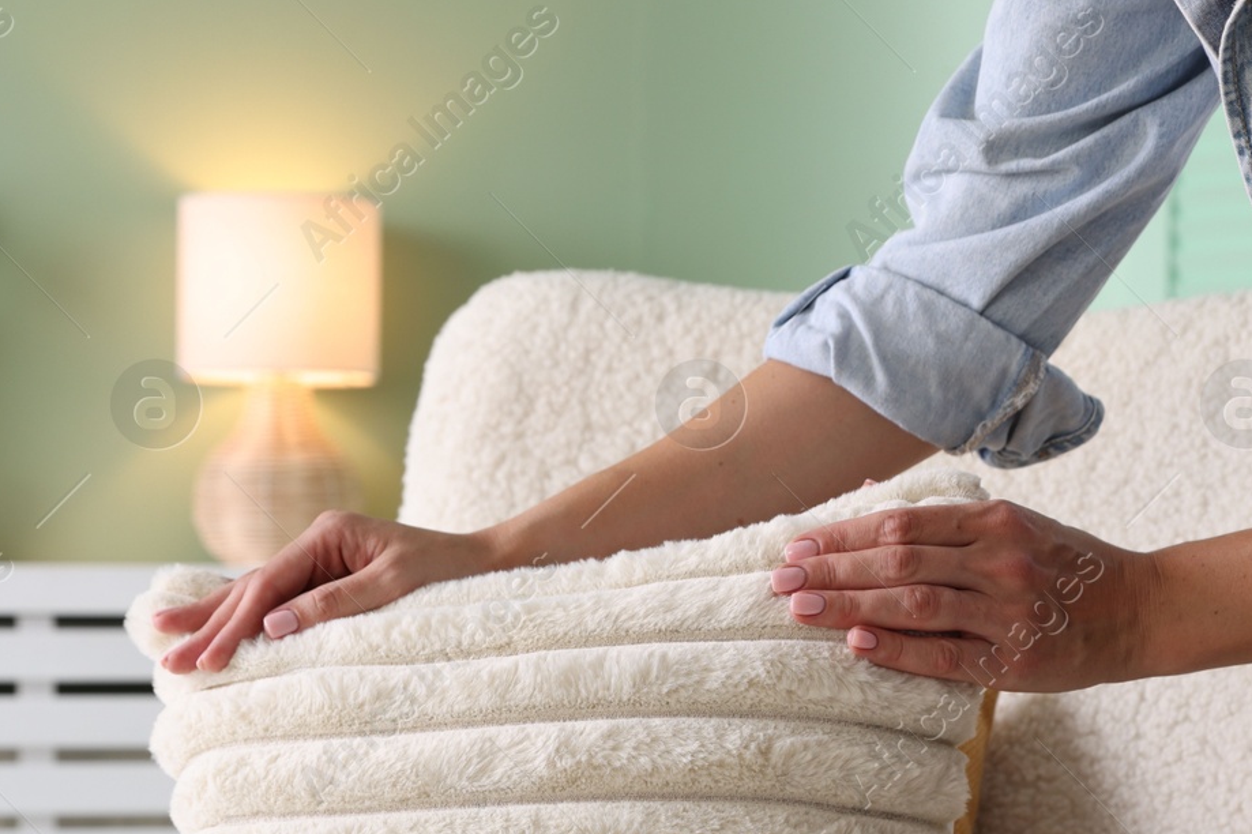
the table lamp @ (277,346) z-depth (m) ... 2.35
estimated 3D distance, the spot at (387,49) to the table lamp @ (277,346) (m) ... 0.37
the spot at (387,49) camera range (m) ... 2.54
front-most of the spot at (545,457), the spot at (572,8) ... spot at (545,457)
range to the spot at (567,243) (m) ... 2.59
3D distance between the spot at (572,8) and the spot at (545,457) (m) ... 1.41
